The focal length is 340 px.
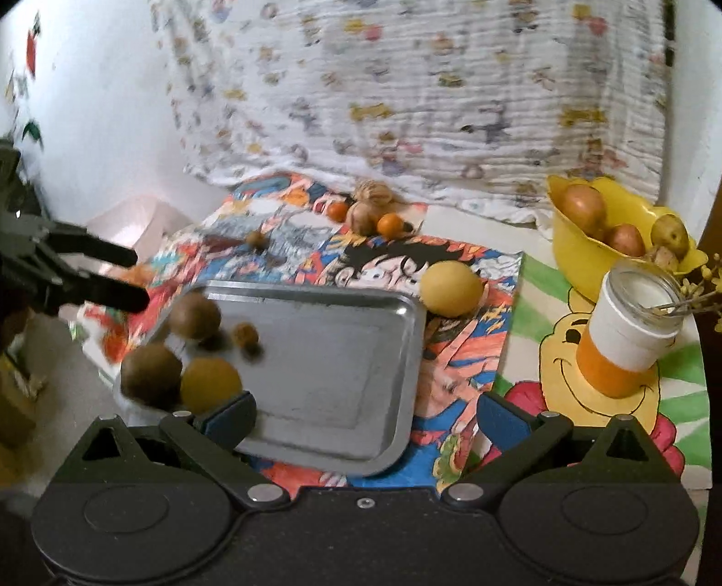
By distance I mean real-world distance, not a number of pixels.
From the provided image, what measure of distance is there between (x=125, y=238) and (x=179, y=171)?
48.7 centimetres

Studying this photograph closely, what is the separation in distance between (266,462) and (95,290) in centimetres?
17.9

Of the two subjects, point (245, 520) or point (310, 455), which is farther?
point (310, 455)

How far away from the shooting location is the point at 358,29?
1.294 feet

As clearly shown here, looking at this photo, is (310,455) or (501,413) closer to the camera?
(501,413)

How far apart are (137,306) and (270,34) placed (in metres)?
0.535

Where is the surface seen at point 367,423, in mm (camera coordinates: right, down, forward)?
(5, 104, 260)

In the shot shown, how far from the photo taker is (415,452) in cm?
22.9

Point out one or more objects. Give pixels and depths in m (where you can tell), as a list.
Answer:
- tray [362,364]: 0.309 m
- bowl [585,267]: 0.306 m
- cloth [458,253]

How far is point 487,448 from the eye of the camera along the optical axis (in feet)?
0.742

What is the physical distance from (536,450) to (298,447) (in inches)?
8.68

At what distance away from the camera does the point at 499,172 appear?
451mm

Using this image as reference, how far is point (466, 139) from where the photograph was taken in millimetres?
441

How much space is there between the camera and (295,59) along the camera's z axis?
0.469m

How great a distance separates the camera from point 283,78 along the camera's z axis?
0.503 m

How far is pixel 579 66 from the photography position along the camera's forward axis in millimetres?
292

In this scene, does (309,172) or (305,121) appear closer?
(305,121)

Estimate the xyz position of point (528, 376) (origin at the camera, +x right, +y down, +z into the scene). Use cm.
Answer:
(15.0, 7.4, 27.4)
